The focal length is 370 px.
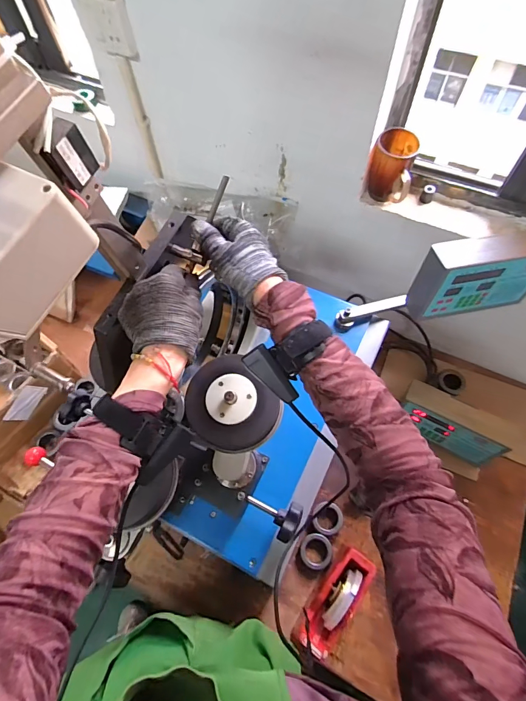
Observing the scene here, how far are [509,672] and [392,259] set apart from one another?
0.814m

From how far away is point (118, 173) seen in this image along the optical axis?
3.344 ft

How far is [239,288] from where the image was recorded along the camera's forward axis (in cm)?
39.3

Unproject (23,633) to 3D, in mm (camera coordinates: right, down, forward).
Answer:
(-159, 188, 248)

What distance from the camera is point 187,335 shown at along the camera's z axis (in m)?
0.376

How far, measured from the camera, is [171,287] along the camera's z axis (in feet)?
1.226

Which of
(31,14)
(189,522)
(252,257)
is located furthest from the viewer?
(31,14)

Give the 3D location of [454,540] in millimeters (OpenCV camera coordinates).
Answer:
(145, 144, 283)

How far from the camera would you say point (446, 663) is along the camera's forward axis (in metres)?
0.226

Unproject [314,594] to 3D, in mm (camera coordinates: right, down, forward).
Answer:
(103, 485, 741)

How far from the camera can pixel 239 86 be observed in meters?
0.796

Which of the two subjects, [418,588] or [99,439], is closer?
[418,588]

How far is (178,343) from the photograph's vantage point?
364mm

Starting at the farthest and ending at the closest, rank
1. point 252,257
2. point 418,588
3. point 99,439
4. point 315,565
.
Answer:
point 315,565 → point 252,257 → point 99,439 → point 418,588

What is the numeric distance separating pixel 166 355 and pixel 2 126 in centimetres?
20.8

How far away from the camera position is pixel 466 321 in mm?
1136

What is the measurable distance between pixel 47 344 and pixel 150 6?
0.719 m

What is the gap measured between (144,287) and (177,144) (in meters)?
0.687

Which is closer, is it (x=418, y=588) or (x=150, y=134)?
(x=418, y=588)

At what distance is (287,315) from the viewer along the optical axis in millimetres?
373

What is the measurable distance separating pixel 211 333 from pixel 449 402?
1.734ft

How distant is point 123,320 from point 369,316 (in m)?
0.542

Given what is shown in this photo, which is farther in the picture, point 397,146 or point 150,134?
point 150,134
